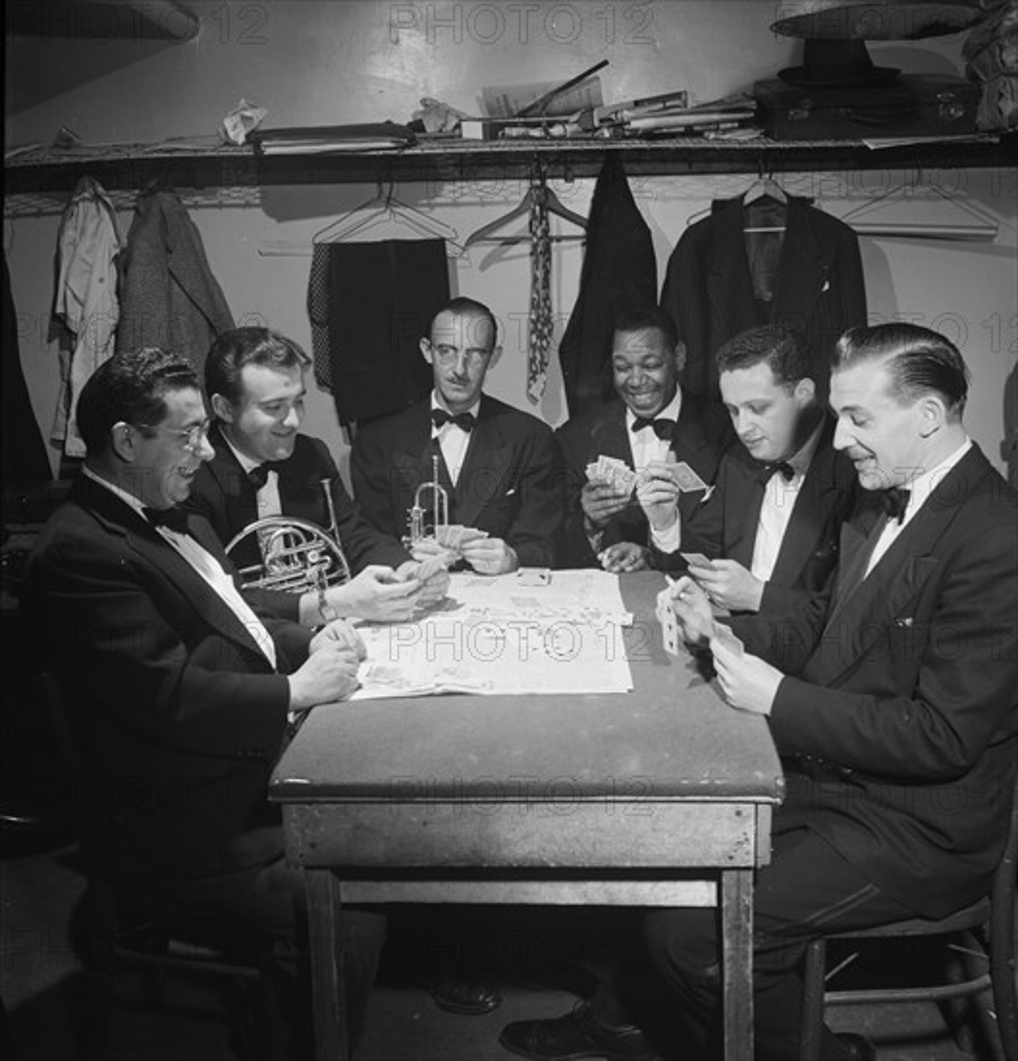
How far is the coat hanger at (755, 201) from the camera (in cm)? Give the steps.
Endpoints: (765, 174), (765, 232)
True span ≈ 24.3 cm
Span in pixels = 232 − 174 = 58 px
Focal length ≈ 1210 px
Depth = focal length × true span ÷ span in pixels = 1210 × 24.3 ÷ 58 = 506.9 cm
